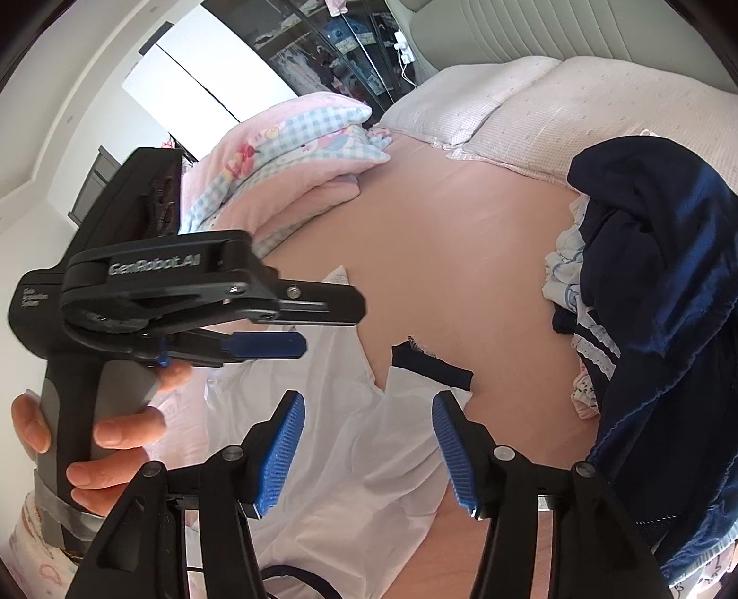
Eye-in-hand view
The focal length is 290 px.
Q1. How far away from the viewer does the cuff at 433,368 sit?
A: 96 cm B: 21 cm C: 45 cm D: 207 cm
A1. B

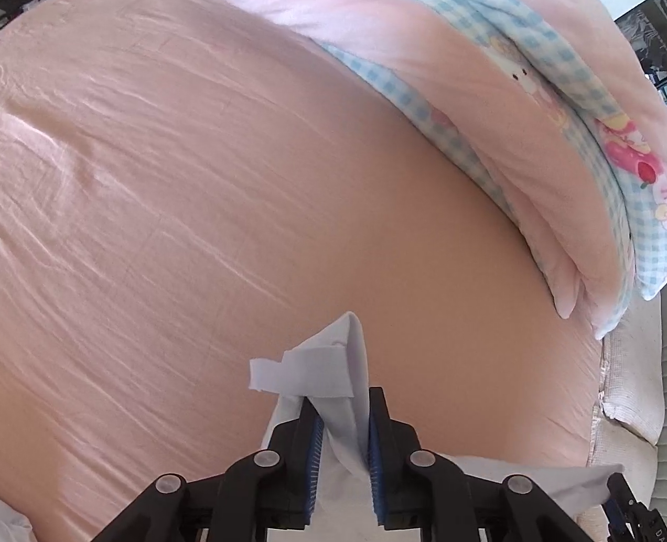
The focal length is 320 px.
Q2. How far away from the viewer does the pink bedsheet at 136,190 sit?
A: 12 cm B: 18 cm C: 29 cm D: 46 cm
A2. C

